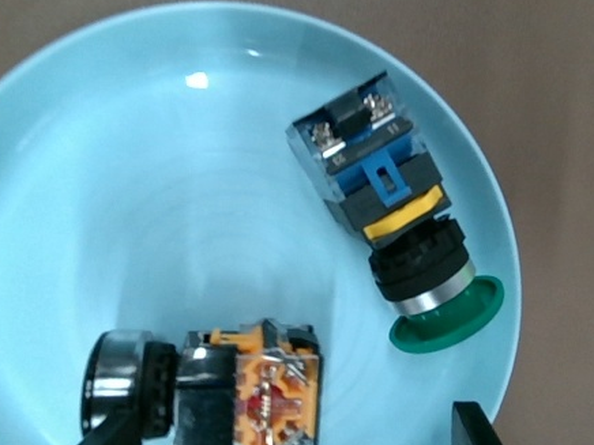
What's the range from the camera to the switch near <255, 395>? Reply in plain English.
Somewhere near 157 mm.

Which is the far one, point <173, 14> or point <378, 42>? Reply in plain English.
point <378, 42>

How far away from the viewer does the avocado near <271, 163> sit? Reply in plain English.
I can't find the avocado in this picture.

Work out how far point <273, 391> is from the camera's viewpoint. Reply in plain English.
Depth: 158 mm.

